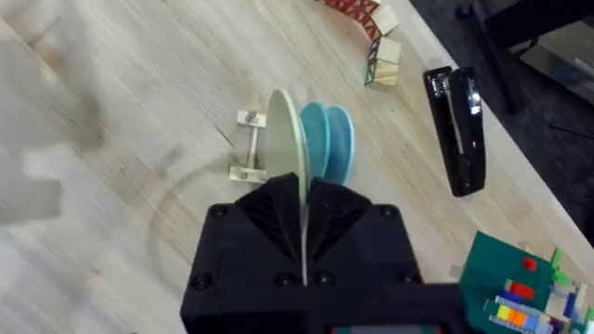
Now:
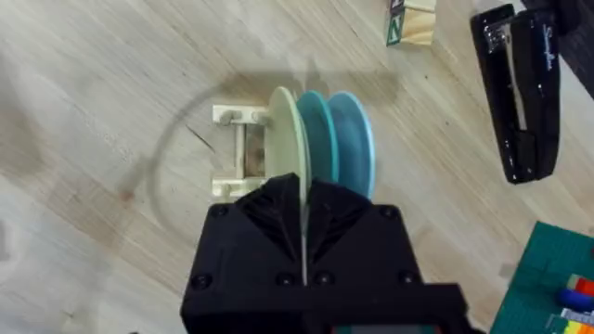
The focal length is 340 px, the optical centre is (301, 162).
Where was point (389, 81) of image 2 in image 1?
[365, 110]
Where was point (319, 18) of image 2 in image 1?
[318, 61]
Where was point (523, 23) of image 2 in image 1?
[456, 76]
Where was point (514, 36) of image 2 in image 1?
[451, 86]
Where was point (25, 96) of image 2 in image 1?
[101, 91]
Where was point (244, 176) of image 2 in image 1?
[254, 168]
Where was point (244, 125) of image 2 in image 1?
[258, 129]
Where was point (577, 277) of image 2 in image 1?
[511, 281]
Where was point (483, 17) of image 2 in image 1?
[431, 72]
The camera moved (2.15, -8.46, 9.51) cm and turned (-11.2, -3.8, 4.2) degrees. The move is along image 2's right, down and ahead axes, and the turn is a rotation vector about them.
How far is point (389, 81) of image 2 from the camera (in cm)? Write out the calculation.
Same point in image 1: (365, 110)
Lens distortion: small
Without the rotation = (365, 110) rotated by (11.2, 3.8, -4.2) degrees = (386, 32)
Shift in y = 32 − 81 = -49 px
Pixels from centre = 32 − 162 = -130 px
Depth = (focal length × move down − pixels from centre × move ahead) / shift = (340 × (-8.46) − (-130) × 9.51) / (-49) = (-2876.4 − (-1236.3)) / (-49) = -1640.1 / (-49) = 33.5 cm
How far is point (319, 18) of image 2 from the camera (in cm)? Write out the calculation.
Same point in image 1: (318, 61)
Lens distortion: small
Without the rotation = (318, 61) rotated by (11.2, 3.8, -4.2) degrees = (332, -20)
Shift in y = -20 − 18 = -38 px
Pixels from centre = -20 − 162 = -182 px
Depth = (focal length × move down − pixels from centre × move ahead) / shift = (340 × (-8.46) − (-182) × 9.51) / (-38) = (-2876.4 − (-1730.82)) / (-38) = -1145.58 / (-38) = 30.1 cm
